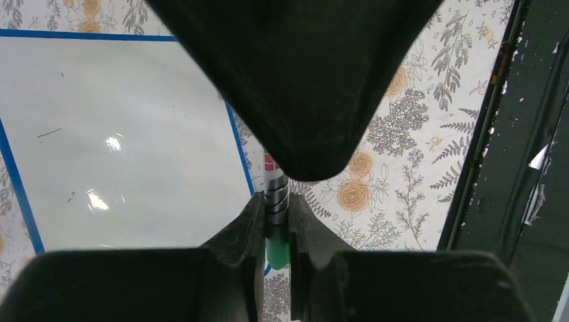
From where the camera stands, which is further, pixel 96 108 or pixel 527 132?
pixel 527 132

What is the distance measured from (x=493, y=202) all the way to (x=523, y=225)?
0.132 feet

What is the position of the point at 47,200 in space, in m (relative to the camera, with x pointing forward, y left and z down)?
(0.235, 0.196, 0.030)

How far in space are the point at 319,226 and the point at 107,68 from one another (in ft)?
0.914

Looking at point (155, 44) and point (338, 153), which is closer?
point (338, 153)

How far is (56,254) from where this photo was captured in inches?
1.37

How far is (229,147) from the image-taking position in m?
0.349

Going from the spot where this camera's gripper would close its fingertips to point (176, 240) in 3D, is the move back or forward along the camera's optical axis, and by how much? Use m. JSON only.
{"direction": "forward", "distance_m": 0.146}

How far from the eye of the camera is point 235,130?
35.7 cm

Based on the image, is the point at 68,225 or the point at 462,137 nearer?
the point at 68,225

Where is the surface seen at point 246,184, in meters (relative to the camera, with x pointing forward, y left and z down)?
(0.357, 0.048, 0.025)

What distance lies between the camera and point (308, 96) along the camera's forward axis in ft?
0.161

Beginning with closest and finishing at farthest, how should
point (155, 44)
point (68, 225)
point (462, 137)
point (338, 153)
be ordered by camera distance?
1. point (338, 153)
2. point (68, 225)
3. point (155, 44)
4. point (462, 137)

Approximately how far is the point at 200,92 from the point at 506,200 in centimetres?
37.6

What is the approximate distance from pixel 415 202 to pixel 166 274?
363mm

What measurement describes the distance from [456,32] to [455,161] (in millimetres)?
146

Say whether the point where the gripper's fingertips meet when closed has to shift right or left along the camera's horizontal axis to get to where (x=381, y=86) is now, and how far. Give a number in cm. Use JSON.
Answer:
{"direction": "right", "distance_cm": 2.0}

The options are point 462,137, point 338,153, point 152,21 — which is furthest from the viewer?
point 152,21

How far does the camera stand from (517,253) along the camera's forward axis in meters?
0.332

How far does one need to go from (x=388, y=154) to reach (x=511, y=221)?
16.0 centimetres

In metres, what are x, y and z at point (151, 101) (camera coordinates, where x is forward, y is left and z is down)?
(0.297, 0.139, -0.065)

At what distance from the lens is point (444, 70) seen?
32.7 cm

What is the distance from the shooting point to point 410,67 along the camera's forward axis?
33.4 cm

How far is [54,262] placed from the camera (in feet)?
0.111

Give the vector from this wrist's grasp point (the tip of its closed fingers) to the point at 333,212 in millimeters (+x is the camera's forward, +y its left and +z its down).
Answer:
(221, -63, 43)

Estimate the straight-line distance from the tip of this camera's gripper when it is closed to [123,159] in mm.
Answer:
199

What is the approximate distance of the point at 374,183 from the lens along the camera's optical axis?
1.171ft
